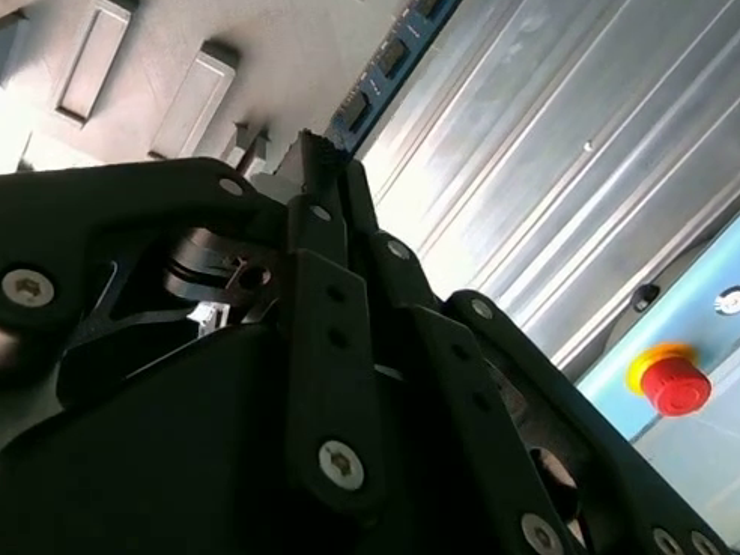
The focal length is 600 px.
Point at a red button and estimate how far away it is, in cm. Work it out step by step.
Location: (676, 385)
Edge pixels: (655, 406), (695, 367)
Size in pixels = sqrt((695 - 655)^2 + (406 - 367)^2) = 56 px
Actual size ≈ 2.7 cm
Distance = focal length * actual size / size in pixels = 600 * 2.7 / 56 = 28.9 cm
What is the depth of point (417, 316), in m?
0.102
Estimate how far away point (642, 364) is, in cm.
30.2
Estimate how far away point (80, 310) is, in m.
0.077
